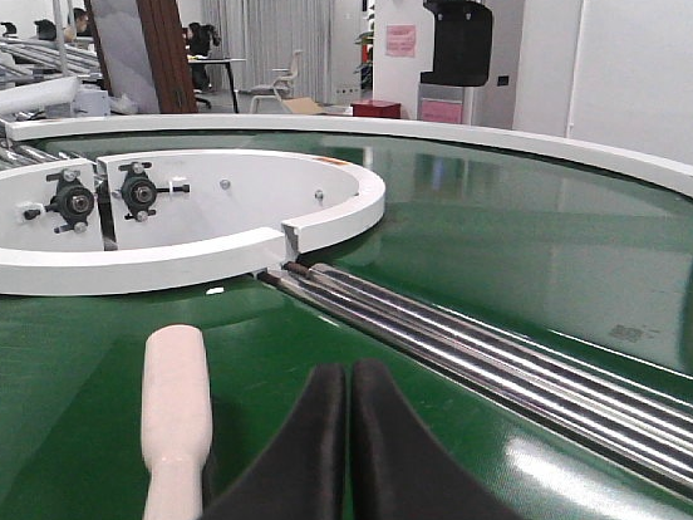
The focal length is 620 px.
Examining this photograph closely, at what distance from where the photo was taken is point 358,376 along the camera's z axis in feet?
0.402

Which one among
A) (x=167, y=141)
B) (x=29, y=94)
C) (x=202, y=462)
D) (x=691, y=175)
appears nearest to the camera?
(x=202, y=462)

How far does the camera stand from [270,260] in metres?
0.687

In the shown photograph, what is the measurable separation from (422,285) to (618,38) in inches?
131.03

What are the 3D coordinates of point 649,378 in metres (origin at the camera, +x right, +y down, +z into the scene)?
(0.237, 0.093, 0.489)

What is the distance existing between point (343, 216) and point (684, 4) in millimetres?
3210

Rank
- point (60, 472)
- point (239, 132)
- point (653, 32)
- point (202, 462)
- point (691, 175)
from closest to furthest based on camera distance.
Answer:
1. point (202, 462)
2. point (60, 472)
3. point (691, 175)
4. point (239, 132)
5. point (653, 32)

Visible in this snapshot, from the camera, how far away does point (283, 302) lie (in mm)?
618

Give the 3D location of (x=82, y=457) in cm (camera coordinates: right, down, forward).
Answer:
(-16.7, 12.5, 39.4)

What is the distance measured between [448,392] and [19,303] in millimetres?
421

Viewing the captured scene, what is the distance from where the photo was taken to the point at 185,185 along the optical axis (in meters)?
1.145

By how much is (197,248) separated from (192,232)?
0.537 metres

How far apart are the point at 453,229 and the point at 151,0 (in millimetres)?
1525

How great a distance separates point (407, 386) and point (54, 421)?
252 mm

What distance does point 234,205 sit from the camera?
1166 millimetres

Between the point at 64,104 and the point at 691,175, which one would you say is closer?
the point at 691,175

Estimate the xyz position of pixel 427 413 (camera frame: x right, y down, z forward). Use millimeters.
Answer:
(57, 109, 438)

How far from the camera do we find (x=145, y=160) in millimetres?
1116

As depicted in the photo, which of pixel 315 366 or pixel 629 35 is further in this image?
pixel 629 35

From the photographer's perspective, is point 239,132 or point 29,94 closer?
point 239,132

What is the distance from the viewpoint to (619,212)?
92.8cm

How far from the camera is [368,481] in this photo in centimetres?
8.5

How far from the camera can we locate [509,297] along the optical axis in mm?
638
